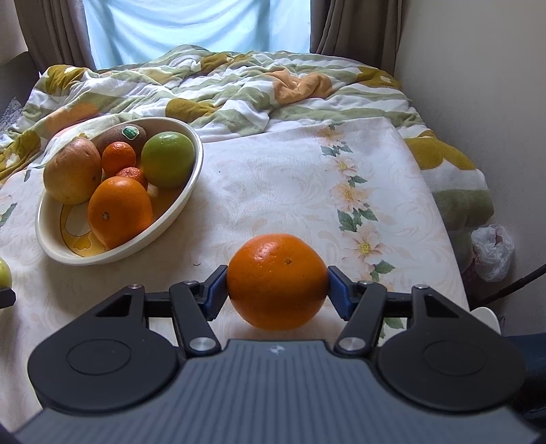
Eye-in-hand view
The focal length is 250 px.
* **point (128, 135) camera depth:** 0.234m
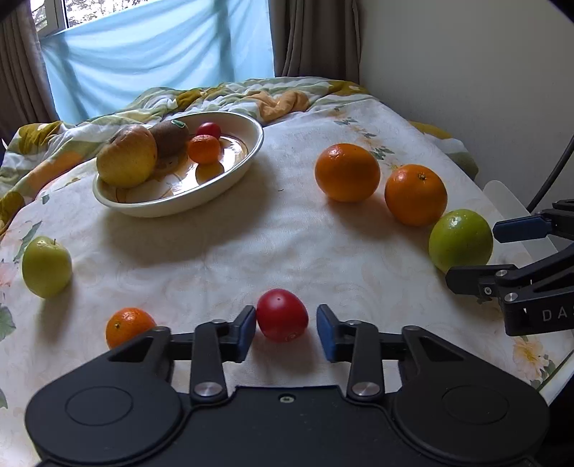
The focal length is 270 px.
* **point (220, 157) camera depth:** 0.280m
